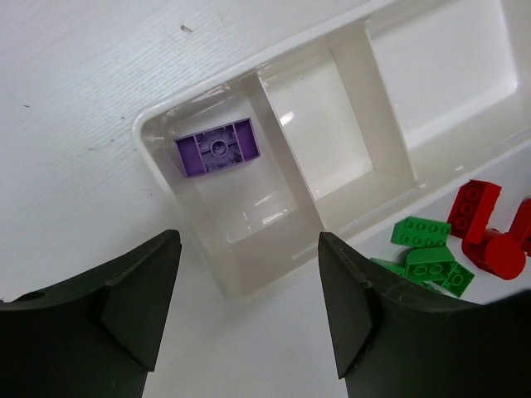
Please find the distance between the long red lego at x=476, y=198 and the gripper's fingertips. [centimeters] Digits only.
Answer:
29.8
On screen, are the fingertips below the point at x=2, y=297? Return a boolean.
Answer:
false
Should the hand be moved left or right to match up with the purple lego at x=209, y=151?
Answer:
left
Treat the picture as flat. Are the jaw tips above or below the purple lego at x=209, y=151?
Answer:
below
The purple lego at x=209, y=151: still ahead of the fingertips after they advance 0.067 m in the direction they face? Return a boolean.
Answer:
true
